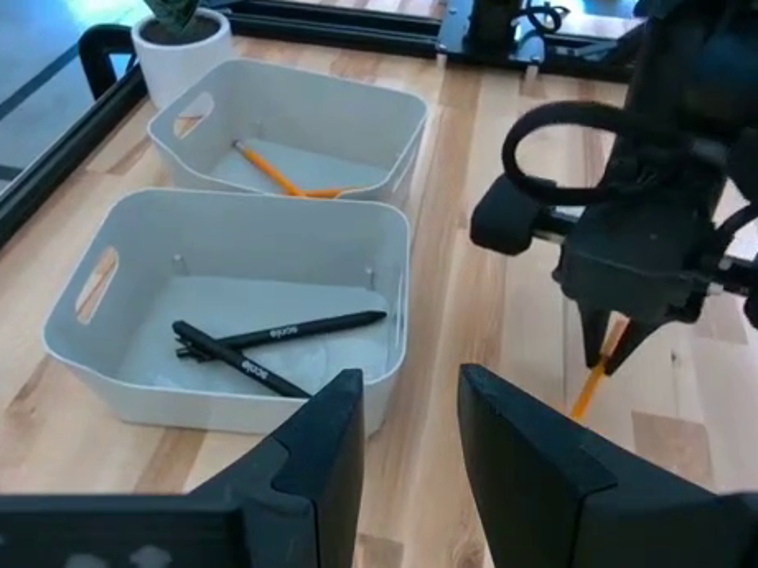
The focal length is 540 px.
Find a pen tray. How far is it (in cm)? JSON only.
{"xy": [239, 264], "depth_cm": 39.9}
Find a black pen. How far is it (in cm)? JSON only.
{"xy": [187, 331], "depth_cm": 35.5}
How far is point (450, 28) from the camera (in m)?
0.649
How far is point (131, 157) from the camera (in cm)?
51.3
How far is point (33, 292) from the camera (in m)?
0.402
